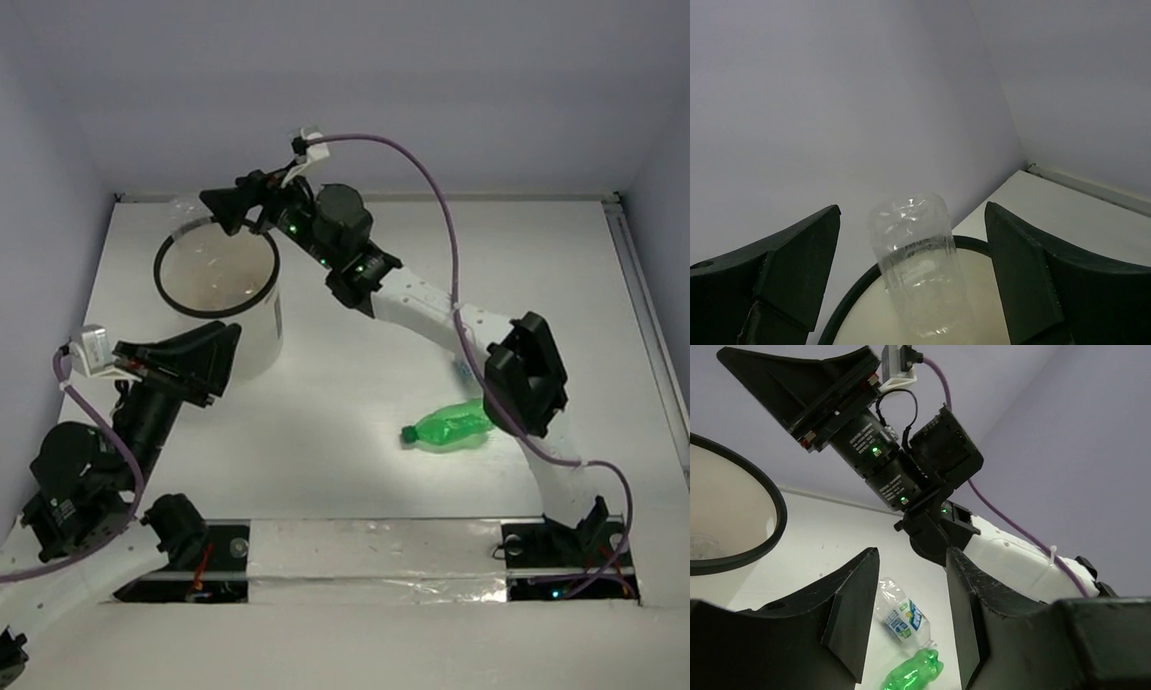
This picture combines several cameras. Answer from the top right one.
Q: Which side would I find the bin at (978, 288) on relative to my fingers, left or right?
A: right
